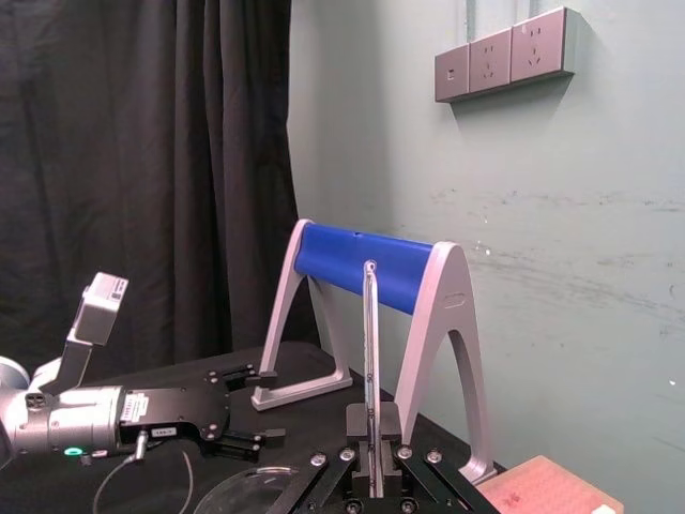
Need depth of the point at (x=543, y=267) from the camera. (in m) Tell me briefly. From where the picture was taken, the point at (x=543, y=267) is about 0.713 metres away.
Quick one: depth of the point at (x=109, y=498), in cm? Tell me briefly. The estimated depth of the point at (x=109, y=498) from the camera is 44.7 centimetres.
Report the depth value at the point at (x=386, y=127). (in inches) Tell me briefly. Seen from the camera, the point at (x=386, y=127) lies at a depth of 39.9 inches.
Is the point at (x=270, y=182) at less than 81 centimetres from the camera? no
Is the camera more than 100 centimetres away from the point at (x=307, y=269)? no
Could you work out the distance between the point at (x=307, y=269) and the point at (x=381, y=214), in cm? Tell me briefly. The real-world distance between the point at (x=307, y=269) and the point at (x=381, y=214) is approximately 53.5 centimetres.
